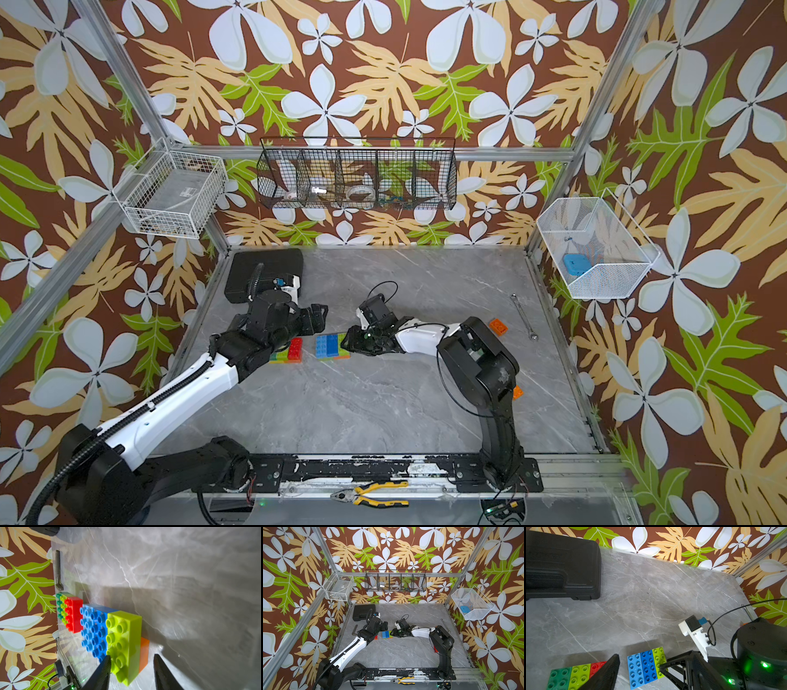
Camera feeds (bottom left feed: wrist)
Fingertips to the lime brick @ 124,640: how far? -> 0.027 metres
